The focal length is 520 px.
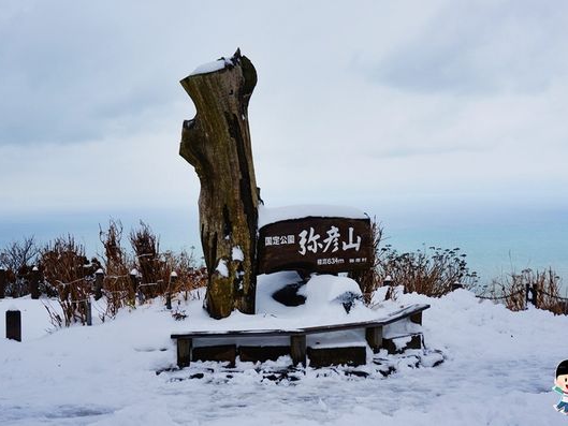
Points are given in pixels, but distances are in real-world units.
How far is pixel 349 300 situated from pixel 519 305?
6319mm

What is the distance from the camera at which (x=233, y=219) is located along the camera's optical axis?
301 inches

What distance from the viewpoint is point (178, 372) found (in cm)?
641

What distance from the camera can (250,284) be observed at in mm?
7713

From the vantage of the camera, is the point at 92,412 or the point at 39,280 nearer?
the point at 92,412

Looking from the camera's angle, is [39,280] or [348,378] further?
[39,280]

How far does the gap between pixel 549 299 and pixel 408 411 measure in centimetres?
840

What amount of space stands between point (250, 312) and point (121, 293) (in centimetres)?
300

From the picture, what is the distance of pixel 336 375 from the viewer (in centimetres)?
642

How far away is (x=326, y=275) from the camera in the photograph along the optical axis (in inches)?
322

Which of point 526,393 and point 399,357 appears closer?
point 526,393

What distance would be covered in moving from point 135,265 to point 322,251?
4077 millimetres

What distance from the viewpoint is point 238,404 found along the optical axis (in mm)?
5444

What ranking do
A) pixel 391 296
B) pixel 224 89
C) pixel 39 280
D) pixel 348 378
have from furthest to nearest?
pixel 39 280
pixel 391 296
pixel 224 89
pixel 348 378

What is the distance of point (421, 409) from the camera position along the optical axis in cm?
525

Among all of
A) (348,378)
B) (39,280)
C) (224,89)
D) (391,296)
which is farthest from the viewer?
(39,280)

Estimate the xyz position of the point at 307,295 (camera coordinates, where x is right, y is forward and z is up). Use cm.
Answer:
(36, 807, -128)

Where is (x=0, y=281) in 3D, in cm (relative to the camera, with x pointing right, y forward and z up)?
(-840, 1545, -204)

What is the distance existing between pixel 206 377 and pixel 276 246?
7.55ft

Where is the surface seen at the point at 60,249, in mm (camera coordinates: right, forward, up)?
(-4122, 9628, -674)

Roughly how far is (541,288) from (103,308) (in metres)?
9.64

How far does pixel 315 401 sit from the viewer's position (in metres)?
5.48

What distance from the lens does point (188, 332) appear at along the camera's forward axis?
6.70 meters
